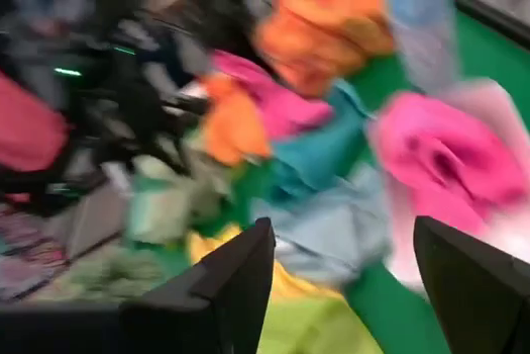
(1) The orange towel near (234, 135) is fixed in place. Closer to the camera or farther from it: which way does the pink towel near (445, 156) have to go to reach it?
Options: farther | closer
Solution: farther
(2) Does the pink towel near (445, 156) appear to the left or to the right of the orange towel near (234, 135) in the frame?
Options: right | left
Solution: right
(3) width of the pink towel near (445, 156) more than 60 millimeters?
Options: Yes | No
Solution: Yes
